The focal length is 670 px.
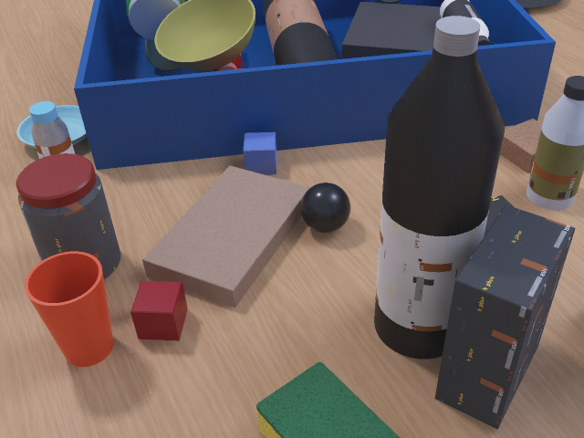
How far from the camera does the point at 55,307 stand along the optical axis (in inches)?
22.46

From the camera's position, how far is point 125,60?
110.8cm

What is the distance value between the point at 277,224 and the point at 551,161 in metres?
0.313

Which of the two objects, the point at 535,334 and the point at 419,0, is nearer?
the point at 535,334

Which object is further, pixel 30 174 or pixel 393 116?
pixel 30 174

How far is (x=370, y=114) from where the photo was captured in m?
0.883

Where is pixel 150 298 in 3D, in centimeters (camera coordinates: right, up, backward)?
(-13.6, -7.7, -64.6)

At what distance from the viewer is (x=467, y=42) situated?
17.95 inches

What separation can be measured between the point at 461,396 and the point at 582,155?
327 mm

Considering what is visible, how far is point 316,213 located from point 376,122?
0.216 m

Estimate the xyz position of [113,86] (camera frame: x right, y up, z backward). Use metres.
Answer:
(-0.214, 0.159, -0.808)

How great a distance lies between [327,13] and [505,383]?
0.837 m

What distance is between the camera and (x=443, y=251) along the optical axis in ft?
1.775

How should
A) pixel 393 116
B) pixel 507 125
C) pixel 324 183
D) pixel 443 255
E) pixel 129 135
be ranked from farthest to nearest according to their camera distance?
1. pixel 507 125
2. pixel 129 135
3. pixel 324 183
4. pixel 443 255
5. pixel 393 116

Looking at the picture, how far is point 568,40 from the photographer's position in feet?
3.649

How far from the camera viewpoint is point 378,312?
638 mm

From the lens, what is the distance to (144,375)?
629mm

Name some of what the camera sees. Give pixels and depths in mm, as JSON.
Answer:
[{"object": "bottle", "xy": [559, 151], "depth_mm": 737}, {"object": "cup", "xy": [78, 316], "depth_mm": 585}, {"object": "box", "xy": [500, 312], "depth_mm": 493}, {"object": "ball", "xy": [325, 207], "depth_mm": 733}]
